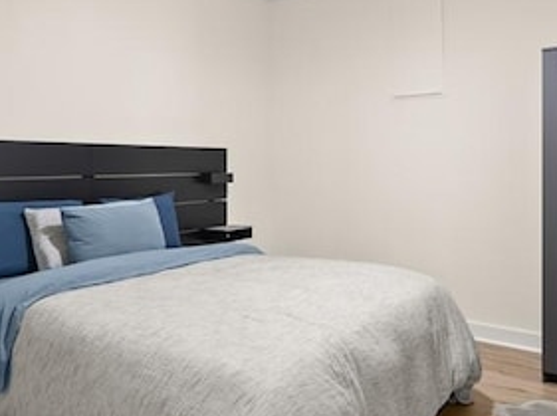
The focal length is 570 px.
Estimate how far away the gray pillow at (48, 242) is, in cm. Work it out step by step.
Edge pixels: (41, 207), (52, 268)
Actual span: about 32.6 cm
Apparent span = sqrt((52 - 41)^2 + (268 - 207)^2) = 62 px
Distance = focal length * actual span / apparent span = 570 * 32.6 / 62 = 299.7 cm
